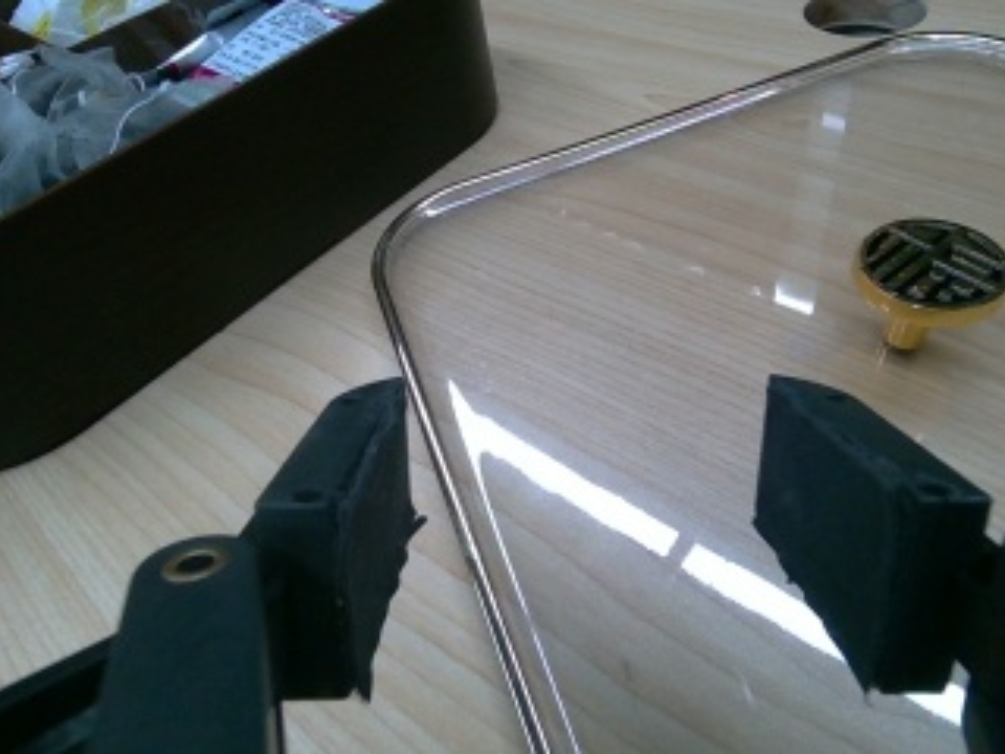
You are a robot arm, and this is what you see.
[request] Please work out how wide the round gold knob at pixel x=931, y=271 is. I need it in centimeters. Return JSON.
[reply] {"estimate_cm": 3.3}
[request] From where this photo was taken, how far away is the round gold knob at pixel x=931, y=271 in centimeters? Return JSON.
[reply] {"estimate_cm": 15.8}
